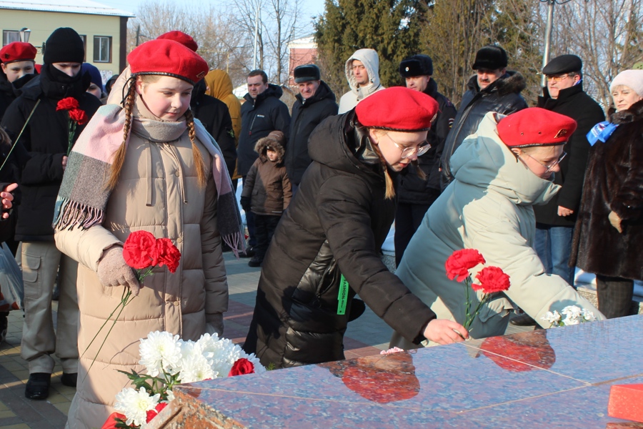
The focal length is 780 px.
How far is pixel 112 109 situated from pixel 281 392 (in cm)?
176

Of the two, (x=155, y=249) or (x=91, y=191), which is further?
(x=91, y=191)

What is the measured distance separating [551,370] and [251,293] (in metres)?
5.97

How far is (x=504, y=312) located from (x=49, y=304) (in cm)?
277

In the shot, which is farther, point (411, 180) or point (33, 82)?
point (411, 180)

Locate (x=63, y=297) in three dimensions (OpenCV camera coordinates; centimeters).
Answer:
(-158, 51, 477)

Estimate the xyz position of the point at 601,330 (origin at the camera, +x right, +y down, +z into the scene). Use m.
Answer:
(0.91, 0.38, 2.53)

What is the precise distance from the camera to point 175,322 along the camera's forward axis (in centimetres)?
319

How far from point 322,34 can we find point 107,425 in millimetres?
32129

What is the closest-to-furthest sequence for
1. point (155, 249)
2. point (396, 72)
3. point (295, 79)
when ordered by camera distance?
point (155, 249), point (295, 79), point (396, 72)

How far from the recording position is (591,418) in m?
1.66

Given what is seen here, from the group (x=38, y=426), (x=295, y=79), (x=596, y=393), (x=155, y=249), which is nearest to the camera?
(x=596, y=393)

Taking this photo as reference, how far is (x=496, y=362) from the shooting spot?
80.0 inches

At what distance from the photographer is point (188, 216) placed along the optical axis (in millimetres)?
3244

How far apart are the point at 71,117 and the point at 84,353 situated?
172 cm

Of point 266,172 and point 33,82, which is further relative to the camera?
point 266,172

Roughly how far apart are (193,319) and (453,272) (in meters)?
1.15

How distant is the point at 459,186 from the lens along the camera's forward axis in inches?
137

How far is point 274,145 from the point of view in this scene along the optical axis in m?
9.35

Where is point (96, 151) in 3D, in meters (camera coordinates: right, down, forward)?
(-0.87, -0.24, 2.99)

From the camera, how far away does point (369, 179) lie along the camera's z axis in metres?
2.92

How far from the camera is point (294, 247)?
120 inches

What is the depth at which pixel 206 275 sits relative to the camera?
340cm
